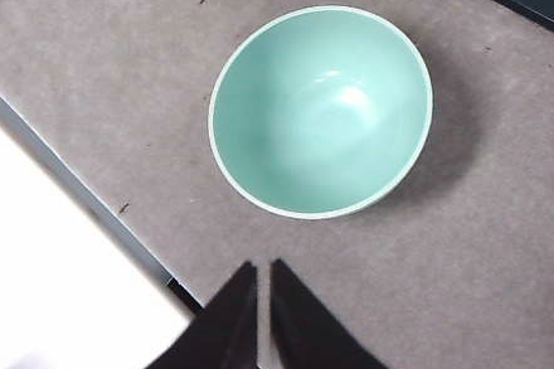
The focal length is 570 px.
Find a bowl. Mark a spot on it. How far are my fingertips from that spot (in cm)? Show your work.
Where the fingertips would meet: at (265, 279), depth ≈ 12.3 cm
Bowl: at (322, 110), depth ≈ 35.6 cm
Ahead = object depth − fingertip depth = 35.6 − 12.3 = 23.3 cm
Right of the fingertips ≈ 3.8 cm
Down from the fingertips ≈ -5.0 cm
Total distance = √(ahead² + right² + down²) = √(23.3² + 3.8² + (-5.0)²) = 24.1 cm
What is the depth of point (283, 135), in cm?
35.7
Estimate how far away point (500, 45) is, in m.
0.34
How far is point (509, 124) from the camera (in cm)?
32.0
